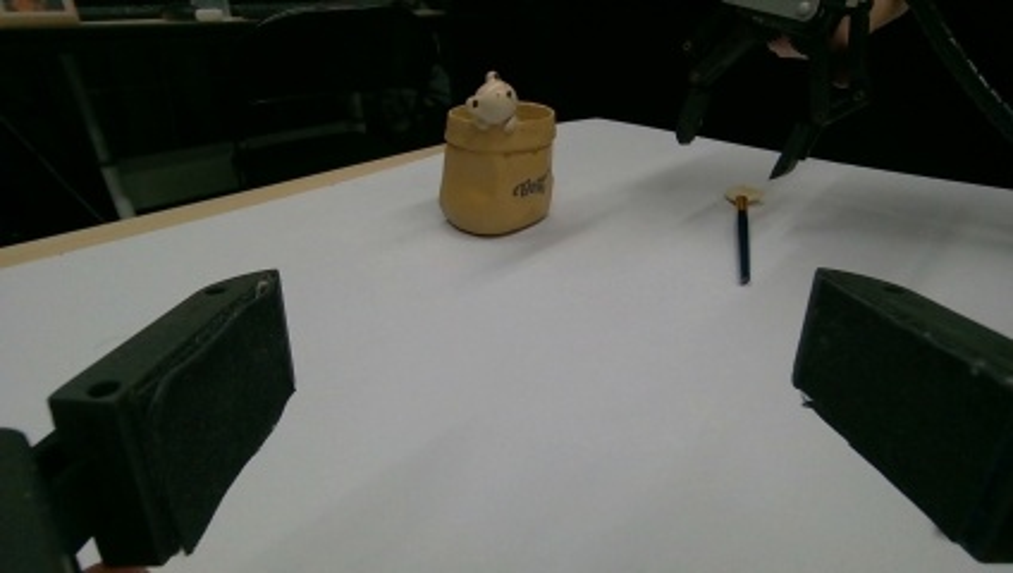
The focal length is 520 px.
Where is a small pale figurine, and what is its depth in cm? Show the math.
Pixel: (490, 106)
Edges: (492, 72), (492, 125)
Size in the image = 125 − 72 = 53 px
Real size ≈ 3.3 cm
Distance from the camera = focal length × real size ÷ size in the image = 520 × 3.3 ÷ 53 = 32.4 cm
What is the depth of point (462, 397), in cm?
22.3
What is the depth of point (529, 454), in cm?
19.6
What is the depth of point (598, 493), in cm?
18.1
